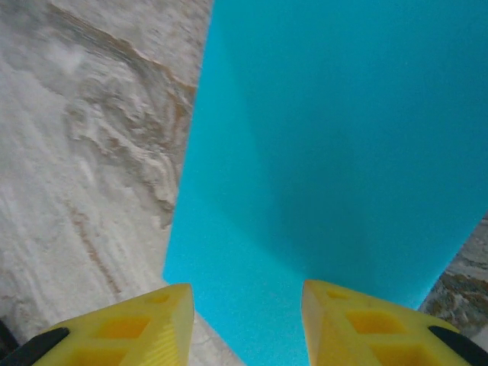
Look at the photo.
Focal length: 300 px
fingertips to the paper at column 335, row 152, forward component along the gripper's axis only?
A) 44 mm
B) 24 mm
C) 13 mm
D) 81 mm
C) 13 mm
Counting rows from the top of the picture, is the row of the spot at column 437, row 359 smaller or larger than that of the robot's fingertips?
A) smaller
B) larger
B) larger
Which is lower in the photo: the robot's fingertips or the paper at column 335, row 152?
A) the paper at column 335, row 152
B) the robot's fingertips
B) the robot's fingertips
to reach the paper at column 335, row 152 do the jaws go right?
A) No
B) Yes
B) Yes
